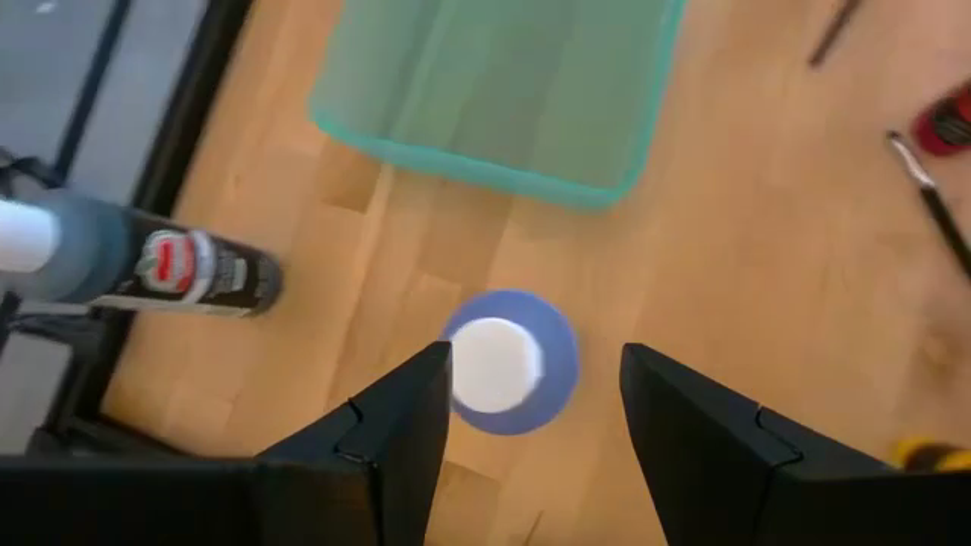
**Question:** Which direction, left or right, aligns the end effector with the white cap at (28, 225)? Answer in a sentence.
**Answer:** The answer is left.

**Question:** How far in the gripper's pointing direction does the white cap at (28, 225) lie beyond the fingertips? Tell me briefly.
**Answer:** Estimated 3.5 inches.

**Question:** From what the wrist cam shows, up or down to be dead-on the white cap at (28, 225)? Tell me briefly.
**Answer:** Up, as the camera sees it.

